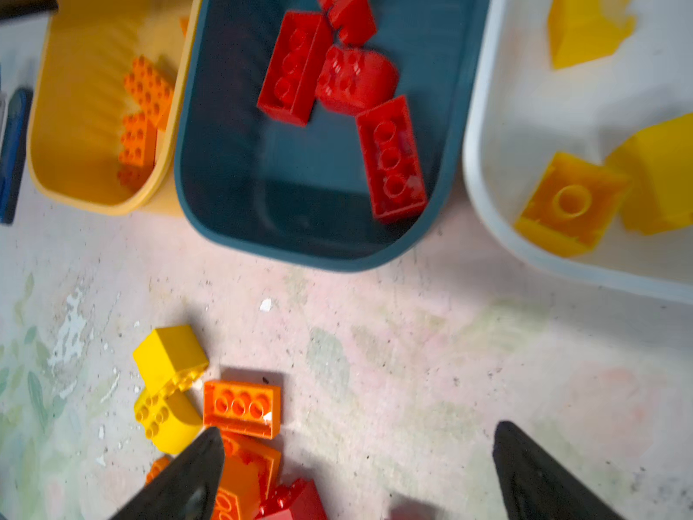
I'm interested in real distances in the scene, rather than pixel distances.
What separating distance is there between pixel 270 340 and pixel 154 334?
9.1 cm

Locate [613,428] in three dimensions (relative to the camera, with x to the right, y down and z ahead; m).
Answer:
(0.142, 0.084, 0.148)

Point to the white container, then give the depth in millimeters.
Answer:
[477,180], 120 millimeters

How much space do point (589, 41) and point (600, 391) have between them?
0.568ft

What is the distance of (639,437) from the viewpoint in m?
0.144

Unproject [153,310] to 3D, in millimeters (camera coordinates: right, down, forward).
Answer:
(-181, 45, 278)

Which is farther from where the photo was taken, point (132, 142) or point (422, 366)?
point (132, 142)

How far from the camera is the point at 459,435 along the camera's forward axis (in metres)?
0.175

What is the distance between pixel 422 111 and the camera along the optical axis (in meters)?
0.198

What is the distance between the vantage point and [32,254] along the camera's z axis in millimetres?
356

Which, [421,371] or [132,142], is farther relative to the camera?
[132,142]

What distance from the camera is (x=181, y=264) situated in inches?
10.65

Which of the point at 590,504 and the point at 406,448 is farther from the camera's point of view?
the point at 406,448

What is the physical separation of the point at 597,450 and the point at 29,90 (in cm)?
64.8

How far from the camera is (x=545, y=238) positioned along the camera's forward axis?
0.130m

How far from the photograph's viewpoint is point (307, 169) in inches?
8.88

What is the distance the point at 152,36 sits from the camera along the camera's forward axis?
0.989ft

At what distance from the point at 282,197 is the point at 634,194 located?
210 mm
